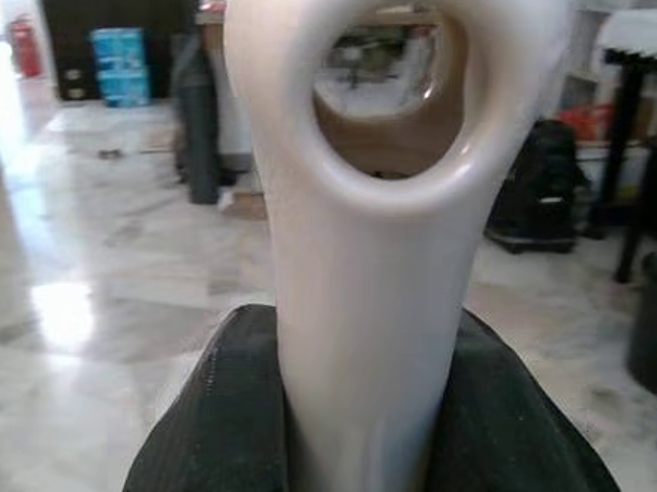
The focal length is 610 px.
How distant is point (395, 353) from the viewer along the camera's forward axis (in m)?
0.06

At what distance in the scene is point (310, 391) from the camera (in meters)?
0.07

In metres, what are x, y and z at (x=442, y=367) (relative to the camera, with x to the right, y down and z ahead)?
(0.014, 0.014, 0.072)

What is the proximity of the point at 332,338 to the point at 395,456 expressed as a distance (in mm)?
20

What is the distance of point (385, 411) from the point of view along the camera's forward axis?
0.07 metres

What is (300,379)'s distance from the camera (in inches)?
2.64

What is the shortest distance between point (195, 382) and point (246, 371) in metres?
0.01

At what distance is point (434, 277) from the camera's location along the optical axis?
2.54 inches

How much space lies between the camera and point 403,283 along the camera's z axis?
0.06m

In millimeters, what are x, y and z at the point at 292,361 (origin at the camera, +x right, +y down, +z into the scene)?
(-4, 13, 67)

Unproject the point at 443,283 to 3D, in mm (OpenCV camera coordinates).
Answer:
(12, 4, 66)

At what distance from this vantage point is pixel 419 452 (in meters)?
0.08

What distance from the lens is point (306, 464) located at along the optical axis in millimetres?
70

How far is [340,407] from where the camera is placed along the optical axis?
0.218 ft
